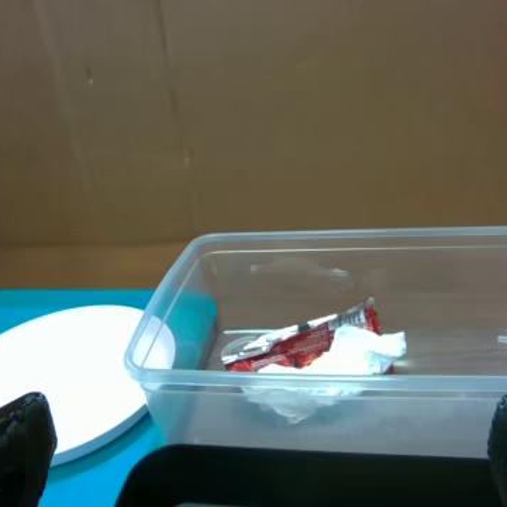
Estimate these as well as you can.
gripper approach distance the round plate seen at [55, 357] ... 26.2 cm
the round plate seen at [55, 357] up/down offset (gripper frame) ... down 18.7 cm
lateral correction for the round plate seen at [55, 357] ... left 19.5 cm
